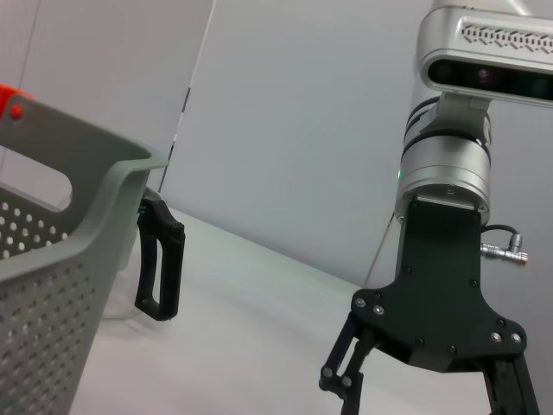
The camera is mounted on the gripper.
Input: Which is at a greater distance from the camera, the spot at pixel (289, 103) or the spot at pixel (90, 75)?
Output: The spot at pixel (289, 103).
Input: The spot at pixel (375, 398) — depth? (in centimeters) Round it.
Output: 51 cm.
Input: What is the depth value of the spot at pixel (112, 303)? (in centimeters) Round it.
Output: 50 cm.
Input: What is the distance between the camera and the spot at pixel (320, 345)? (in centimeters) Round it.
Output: 58 cm.
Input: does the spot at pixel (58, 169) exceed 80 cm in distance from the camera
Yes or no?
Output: No.
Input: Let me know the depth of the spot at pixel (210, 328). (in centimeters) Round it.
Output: 53 cm.
